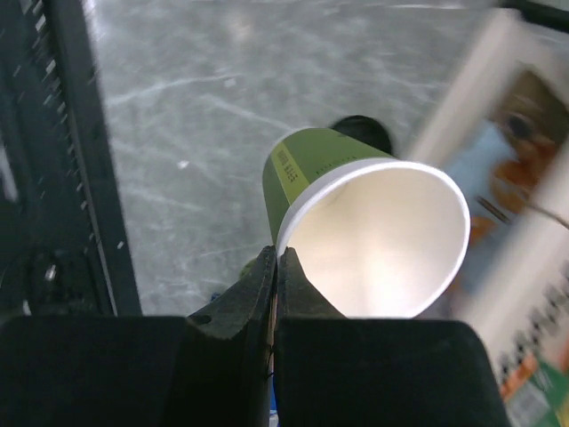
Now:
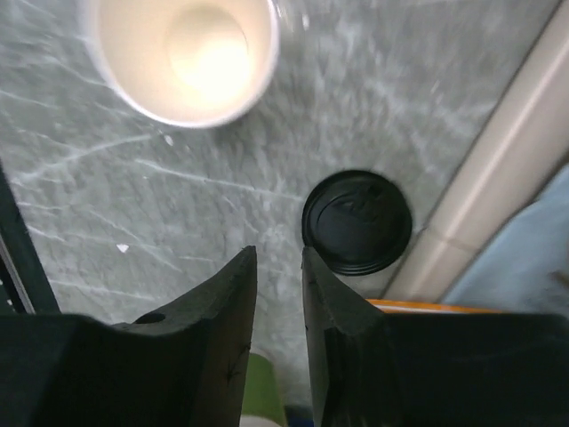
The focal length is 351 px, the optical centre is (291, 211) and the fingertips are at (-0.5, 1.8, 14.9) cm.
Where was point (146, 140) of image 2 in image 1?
[213, 80]
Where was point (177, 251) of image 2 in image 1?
[223, 170]
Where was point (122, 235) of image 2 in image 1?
[183, 154]
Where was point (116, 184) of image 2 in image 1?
[186, 113]
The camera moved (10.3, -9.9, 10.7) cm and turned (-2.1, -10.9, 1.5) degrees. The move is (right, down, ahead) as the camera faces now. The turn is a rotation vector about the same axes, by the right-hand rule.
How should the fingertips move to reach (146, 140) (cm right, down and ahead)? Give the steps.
Same point in image 1: (213, 80)
Lens distortion: small
Corrected for the turn = (213, 80) rotated by (2.1, 10.9, -1.5) degrees = (277, 70)
Shift in x = 277 - 146 = 131 px
Pixels from centre = 277 - 291 = -14 px
Depth = (focal length · move right - pixels from centre · move ahead) / shift = (351 · 10.3 - (-14) · 10.7) / 131 = (3615.3 - (-149.8)) / 131 = 3765.1 / 131 = 28.7 cm
Right of the camera = (x - centre x) · depth / focal length = (146 - 291) · 28.7 / 351 = -11.9 cm
Down from the camera = (y - centre y) · depth / focal length = (140 - 211) · 28.7 / 351 = -5.8 cm
Offset = (right, down, depth) - fingertips = (-11.9, -5.8, 28.7) - (-0.5, 1.8, 14.9) = (-11.4, -7.6, 13.8) cm
Between the fingers? no
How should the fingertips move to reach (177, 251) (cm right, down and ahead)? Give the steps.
Same point in image 1: (223, 170)
Lens distortion: small
Corrected for the turn = (223, 170) rotated by (2.1, 10.9, -1.5) degrees = (289, 159)
Shift in x = 289 - 177 = 112 px
Pixels from centre = 289 - 291 = -2 px
Depth = (focal length · move right - pixels from centre · move ahead) / shift = (351 · 10.3 - (-2) · 10.7) / 112 = (3615.3 - (-21.4)) / 112 = 3636.7 / 112 = 32.5 cm
Right of the camera = (x - centre x) · depth / focal length = (177 - 291) · 32.5 / 351 = -10.6 cm
Down from the camera = (y - centre y) · depth / focal length = (251 - 211) · 32.5 / 351 = 3.7 cm
Offset = (right, down, depth) - fingertips = (-10.6, 3.7, 32.5) - (-0.5, 1.8, 14.9) = (-10.1, 1.9, 17.6) cm
Between the fingers? no
